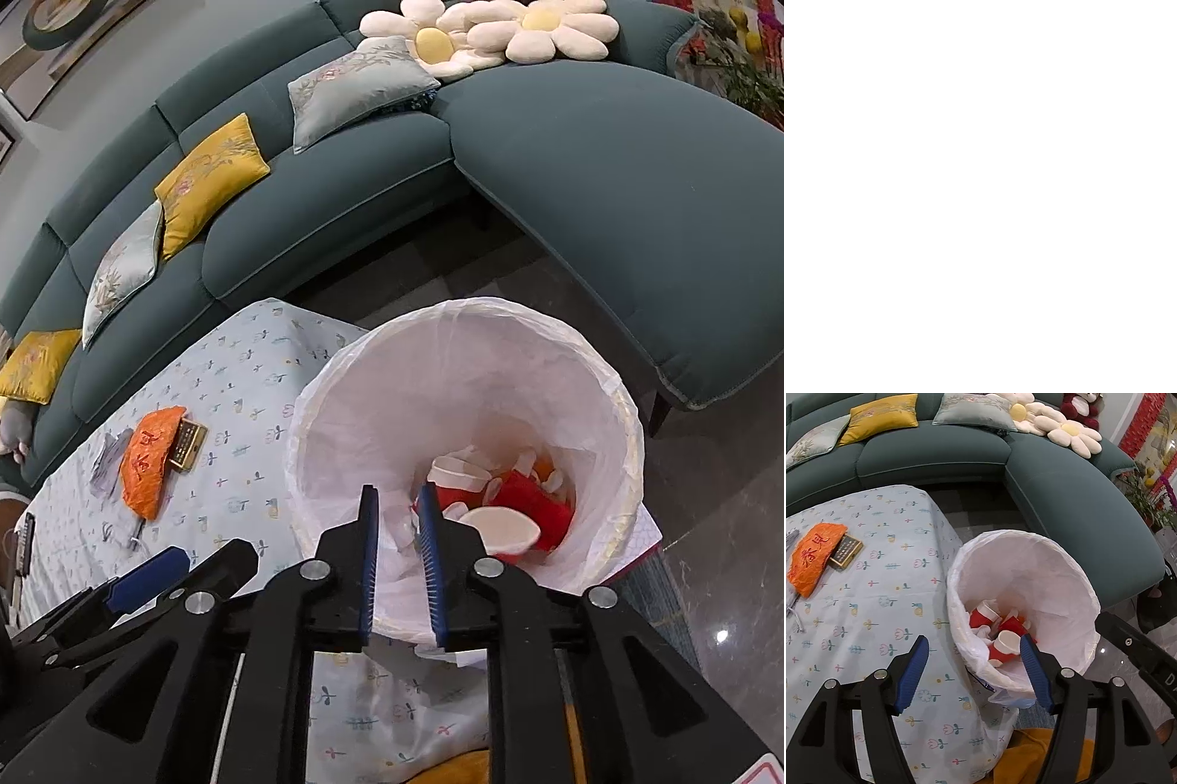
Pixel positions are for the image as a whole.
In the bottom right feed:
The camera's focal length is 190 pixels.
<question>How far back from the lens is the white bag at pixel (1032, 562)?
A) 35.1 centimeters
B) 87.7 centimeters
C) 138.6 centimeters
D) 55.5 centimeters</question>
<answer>A)</answer>
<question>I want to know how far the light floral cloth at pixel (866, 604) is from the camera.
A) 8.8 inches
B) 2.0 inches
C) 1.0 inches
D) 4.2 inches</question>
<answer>A)</answer>
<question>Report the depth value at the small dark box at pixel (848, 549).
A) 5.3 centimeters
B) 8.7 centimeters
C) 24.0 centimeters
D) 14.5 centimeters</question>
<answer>C)</answer>
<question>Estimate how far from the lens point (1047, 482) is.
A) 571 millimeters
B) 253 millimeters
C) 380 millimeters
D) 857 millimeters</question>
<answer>A)</answer>
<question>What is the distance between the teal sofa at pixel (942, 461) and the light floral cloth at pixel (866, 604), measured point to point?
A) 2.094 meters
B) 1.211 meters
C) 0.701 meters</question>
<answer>C)</answer>
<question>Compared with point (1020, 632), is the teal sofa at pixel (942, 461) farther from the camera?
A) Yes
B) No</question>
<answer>A)</answer>
